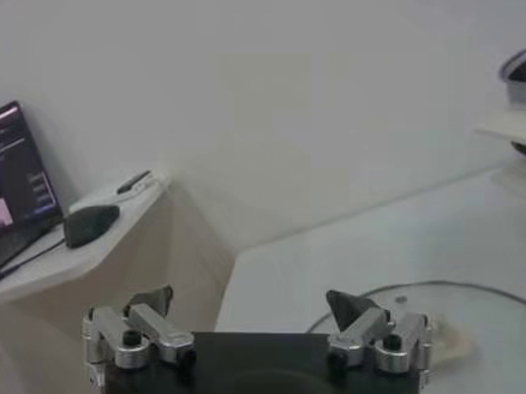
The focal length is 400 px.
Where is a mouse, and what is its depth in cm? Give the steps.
Position in the image: (88, 222)
Edge pixels: (65, 235), (119, 208)
Size in the image = √((119 - 65)² + (235 - 208)²) = 60 px
True size ≈ 9.0 cm
Depth = focal length · true size / size in the image = 400 · 9.0 / 60 = 60.0 cm
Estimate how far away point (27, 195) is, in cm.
82.1
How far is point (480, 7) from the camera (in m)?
0.60
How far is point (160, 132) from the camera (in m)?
0.76
